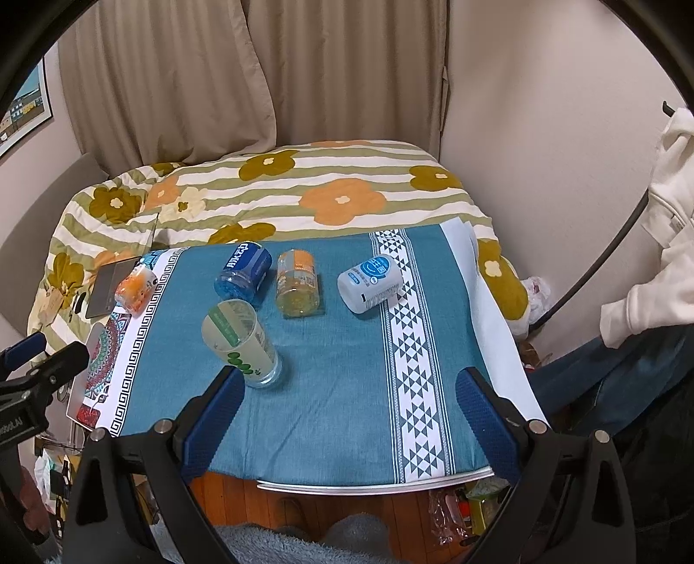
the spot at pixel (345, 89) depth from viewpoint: 41.9 inches
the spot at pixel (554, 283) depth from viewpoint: 25.3 inches
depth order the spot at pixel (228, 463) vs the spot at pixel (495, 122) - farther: The spot at pixel (495, 122)
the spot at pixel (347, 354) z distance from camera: 13.3 inches
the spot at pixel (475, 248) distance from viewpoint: 15.6 inches
